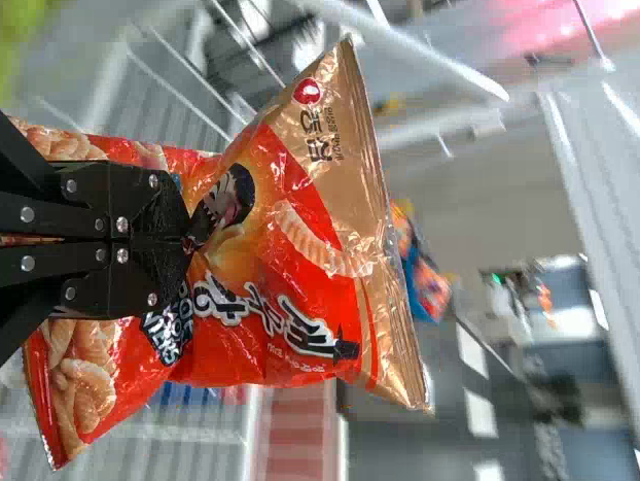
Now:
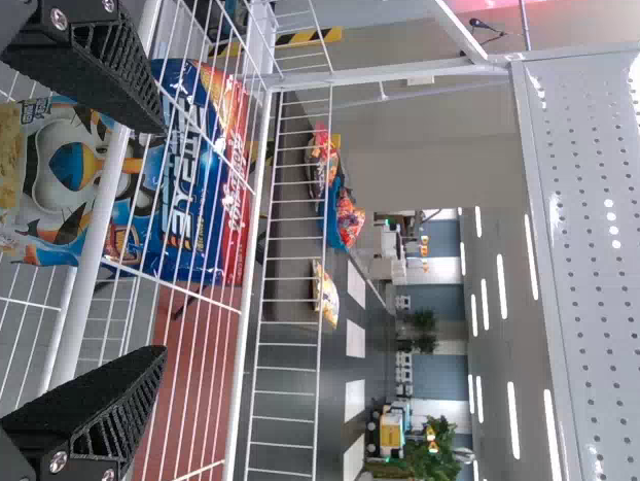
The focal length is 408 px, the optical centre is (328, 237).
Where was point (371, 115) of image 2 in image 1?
[441, 175]
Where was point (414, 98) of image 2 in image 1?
[484, 150]
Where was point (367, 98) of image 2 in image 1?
[434, 159]
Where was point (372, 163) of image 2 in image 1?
[451, 223]
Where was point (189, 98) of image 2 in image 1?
hidden
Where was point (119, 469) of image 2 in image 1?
on the gripper
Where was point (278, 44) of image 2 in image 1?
hidden
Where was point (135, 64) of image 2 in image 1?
moved
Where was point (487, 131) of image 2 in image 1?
hidden
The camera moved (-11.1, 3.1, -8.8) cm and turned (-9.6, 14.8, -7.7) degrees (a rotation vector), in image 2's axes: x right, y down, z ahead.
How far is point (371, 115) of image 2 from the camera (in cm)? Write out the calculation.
Same point in image 1: (441, 175)
Lens distortion: small
Corrected for the turn = (441, 175) rotated by (9.6, -14.8, 7.7) degrees = (347, 115)
Disparity in x = 347 − 371 = -24 px
Pixels from centre = 347 − 328 = 19 px
Depth = (focal length × move right − pixels from centre × move ahead) ÷ disparity = (408 × (-11.1) − 19 × (-8.8)) ÷ (-24) = (-4528.8 − (-167.2)) ÷ (-24) = -4361.6 ÷ (-24) = 181.7 cm
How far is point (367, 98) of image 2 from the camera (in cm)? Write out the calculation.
Same point in image 1: (434, 159)
Lens distortion: small
Corrected for the turn = (434, 159) rotated by (9.6, -14.8, 7.7) degrees = (343, 98)
Disparity in x = 343 − 367 = -24 px
Pixels from centre = 343 − 328 = 15 px
Depth = (focal length × move right − pixels from centre × move ahead) ÷ disparity = (408 × (-11.1) − 15 × (-8.8)) ÷ (-24) = (-4528.8 − (-132)) ÷ (-24) = -4396.8 ÷ (-24) = 183.2 cm
